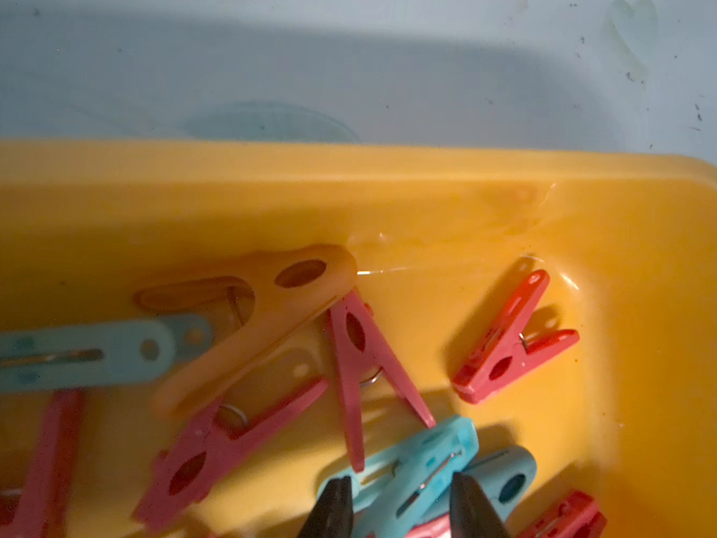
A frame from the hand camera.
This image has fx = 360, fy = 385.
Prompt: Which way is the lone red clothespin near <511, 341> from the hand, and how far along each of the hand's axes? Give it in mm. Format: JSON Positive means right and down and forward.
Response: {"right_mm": 42, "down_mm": -6, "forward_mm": 49}

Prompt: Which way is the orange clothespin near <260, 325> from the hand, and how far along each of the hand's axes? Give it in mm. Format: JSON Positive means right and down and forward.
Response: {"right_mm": -36, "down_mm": -36, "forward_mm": 15}

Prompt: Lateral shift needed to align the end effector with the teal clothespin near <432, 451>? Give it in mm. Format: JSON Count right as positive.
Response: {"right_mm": 11}

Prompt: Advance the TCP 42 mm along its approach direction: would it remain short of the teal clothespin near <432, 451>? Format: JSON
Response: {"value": false}

